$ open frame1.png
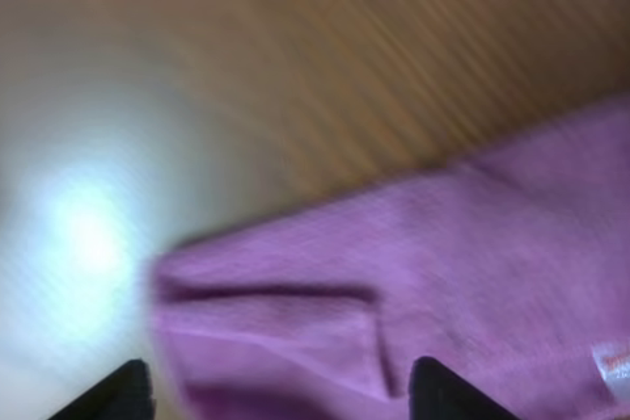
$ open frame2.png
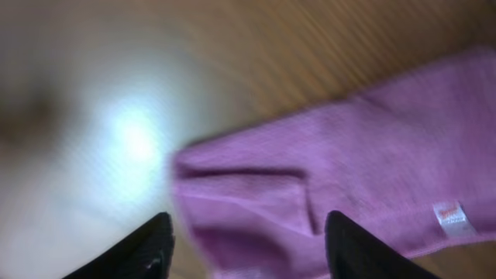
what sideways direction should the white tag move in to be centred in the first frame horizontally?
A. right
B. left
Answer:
B. left
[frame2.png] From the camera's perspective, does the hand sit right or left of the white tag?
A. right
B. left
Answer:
B. left
